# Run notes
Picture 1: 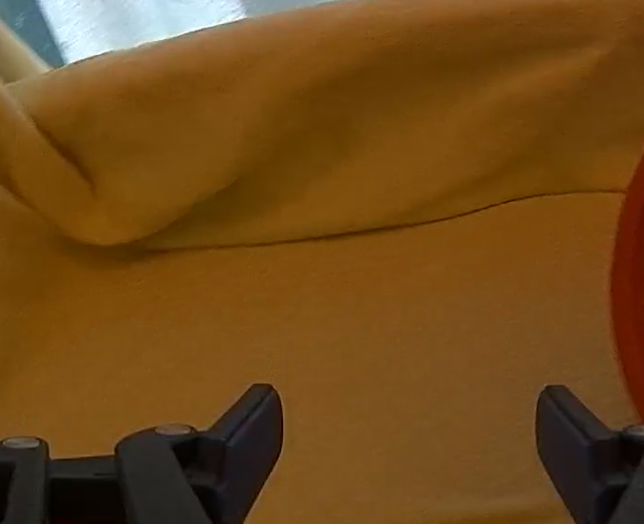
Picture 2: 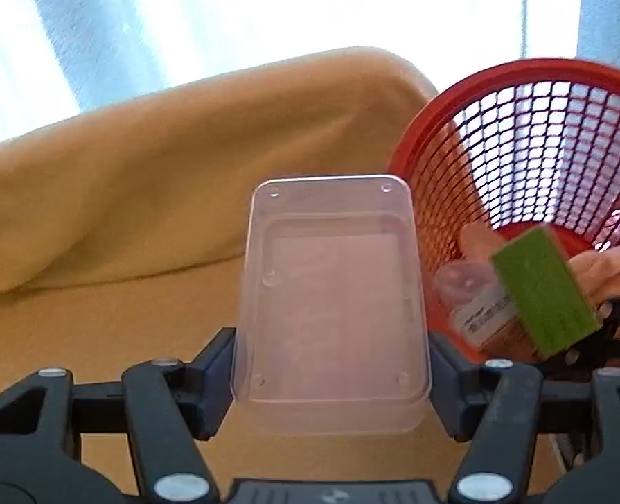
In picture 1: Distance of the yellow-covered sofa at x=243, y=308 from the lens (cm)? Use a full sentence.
From where the picture was taken, the yellow-covered sofa at x=243, y=308 is about 49.8cm away.
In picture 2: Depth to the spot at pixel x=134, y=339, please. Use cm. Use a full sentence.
Measured from the camera, the spot at pixel x=134, y=339 is 46.1cm away.
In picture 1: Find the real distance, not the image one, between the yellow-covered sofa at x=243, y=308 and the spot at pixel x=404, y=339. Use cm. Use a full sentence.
The vector from the yellow-covered sofa at x=243, y=308 to the spot at pixel x=404, y=339 has a length of 12.6cm.
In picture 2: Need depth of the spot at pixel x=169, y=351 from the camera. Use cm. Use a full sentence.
The camera is separated from the spot at pixel x=169, y=351 by 44.5cm.
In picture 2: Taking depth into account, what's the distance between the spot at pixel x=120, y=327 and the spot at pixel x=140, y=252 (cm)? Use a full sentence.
The distance separating the spot at pixel x=120, y=327 and the spot at pixel x=140, y=252 is roughly 8.0cm.
